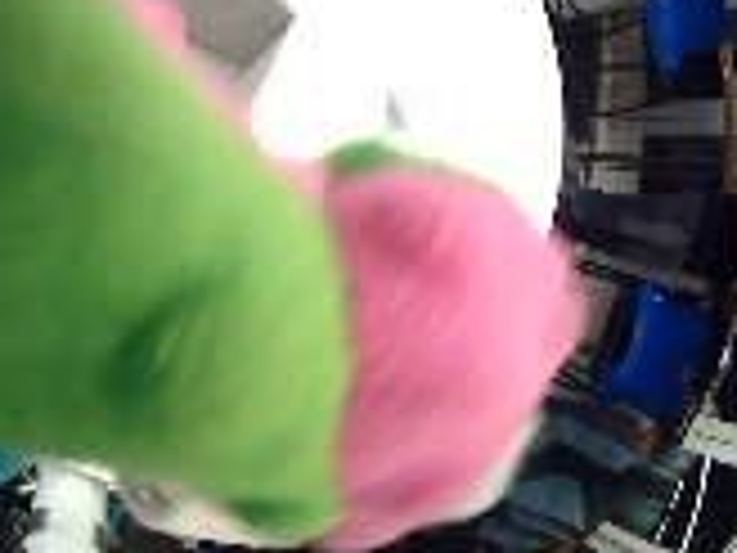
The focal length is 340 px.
Estimate how far from the lens the surface at [334, 87] is. Reply in plain English. 319 millimetres.
Where along the depth axis is the surface at [240, 6], counting from the camera? Reply in plain English. 146 millimetres.
How far away does the surface at [465, 2] sit from the point where this was shot? Reply in plain English. Around 376 millimetres.
Depth of the surface at [316, 42] from the viewer? Reply in plain English. Roughly 289 millimetres from the viewpoint.
The surface at [316, 92] vs the surface at [406, 119]: is the first one farther from the camera? no
Estimate the distance between the camera and the surface at [568, 137]. Reply in plain English. That's 1941 millimetres.
What is the Euclidean distance between the surface at [406, 119] and the surface at [334, 87]? Reply in plain English. Approximately 103 millimetres.
